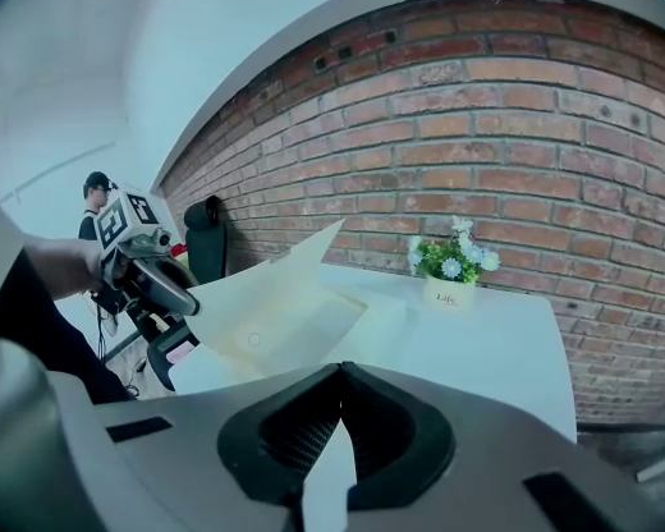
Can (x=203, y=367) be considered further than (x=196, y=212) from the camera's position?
No

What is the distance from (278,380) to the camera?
8.4cm

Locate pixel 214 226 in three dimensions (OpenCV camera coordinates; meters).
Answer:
(-0.643, -0.213, 0.955)

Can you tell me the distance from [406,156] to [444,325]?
0.398 metres

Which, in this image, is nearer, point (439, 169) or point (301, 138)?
point (439, 169)

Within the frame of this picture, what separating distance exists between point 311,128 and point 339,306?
20.54 inches

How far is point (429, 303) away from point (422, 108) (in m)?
0.450

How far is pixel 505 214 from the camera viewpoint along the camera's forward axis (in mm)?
334

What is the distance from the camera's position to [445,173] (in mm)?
376

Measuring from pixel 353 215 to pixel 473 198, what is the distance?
13.00 inches

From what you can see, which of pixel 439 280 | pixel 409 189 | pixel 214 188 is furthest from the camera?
pixel 214 188

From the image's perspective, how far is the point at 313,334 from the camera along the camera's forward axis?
43.2 centimetres

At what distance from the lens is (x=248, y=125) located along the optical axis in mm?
627

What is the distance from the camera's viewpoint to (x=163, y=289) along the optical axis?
20.0 cm

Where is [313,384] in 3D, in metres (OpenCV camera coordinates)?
(-0.009, 0.056, 0.083)

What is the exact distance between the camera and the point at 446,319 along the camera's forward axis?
1.252 feet

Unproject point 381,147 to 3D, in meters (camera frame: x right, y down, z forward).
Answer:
(0.120, -0.296, 0.430)

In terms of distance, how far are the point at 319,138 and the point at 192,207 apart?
0.945 meters

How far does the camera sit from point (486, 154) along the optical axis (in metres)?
0.305

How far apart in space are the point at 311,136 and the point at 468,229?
50.0cm

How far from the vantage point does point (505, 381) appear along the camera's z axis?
0.225m

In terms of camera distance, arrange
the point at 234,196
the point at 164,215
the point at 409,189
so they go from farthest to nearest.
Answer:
1. the point at 164,215
2. the point at 234,196
3. the point at 409,189
